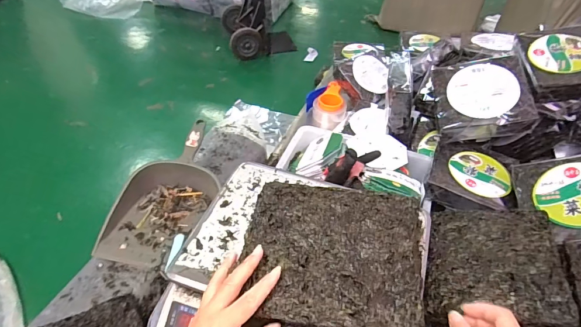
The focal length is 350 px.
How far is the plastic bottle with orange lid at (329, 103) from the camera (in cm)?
119.0
